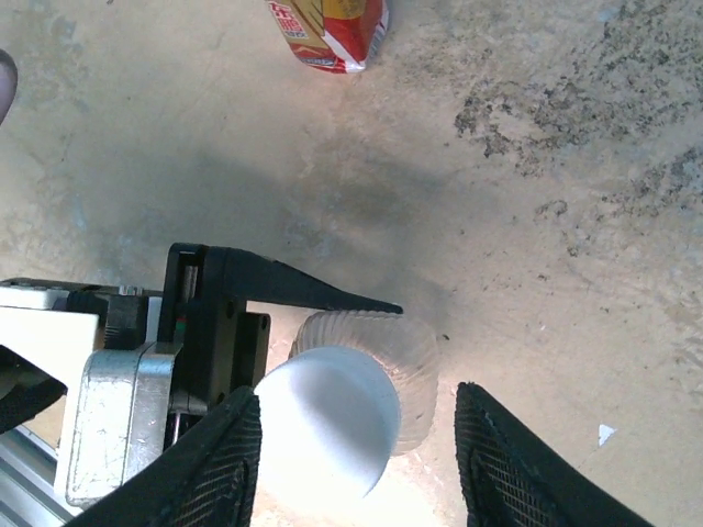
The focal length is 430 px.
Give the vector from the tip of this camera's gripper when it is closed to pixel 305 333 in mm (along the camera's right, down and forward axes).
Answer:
(-22, -1, 94)

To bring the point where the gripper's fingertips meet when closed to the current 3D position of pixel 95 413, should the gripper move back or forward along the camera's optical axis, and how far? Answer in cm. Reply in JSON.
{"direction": "forward", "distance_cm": 2.0}

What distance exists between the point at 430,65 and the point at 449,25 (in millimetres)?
33

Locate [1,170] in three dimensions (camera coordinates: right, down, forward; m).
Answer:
(-0.324, -0.084, 0.394)

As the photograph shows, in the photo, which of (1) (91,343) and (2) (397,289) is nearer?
(1) (91,343)

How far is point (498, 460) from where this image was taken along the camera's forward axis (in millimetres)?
68

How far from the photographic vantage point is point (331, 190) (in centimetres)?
32.8

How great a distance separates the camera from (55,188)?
0.380 metres

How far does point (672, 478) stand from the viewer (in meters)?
0.268

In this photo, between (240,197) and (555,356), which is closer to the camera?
(555,356)

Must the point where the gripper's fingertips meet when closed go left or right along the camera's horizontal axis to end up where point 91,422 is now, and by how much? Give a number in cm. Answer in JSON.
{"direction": "left", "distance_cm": 7.2}

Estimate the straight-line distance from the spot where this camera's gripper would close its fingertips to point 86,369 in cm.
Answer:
7.8

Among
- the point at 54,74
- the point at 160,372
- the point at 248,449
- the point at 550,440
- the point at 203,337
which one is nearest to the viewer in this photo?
the point at 248,449

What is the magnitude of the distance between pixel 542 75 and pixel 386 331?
23.2cm

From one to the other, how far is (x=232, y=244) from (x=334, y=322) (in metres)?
0.181

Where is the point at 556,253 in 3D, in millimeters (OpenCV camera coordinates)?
(139, -5, 292)

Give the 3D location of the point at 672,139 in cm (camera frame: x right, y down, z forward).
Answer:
(21.3, -8.0, 28.2)

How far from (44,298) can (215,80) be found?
28.4 cm

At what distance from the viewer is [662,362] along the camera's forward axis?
0.273 metres

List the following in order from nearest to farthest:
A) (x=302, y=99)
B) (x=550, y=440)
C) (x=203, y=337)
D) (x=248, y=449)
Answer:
(x=248, y=449) → (x=203, y=337) → (x=550, y=440) → (x=302, y=99)

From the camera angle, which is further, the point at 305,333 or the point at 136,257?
the point at 136,257

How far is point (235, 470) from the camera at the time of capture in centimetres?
7.9

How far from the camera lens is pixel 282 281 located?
0.185 meters

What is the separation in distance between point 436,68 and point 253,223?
0.182 meters

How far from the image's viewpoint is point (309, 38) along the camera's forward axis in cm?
29.0

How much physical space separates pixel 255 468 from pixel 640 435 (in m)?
0.283

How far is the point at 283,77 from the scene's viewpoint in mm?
343
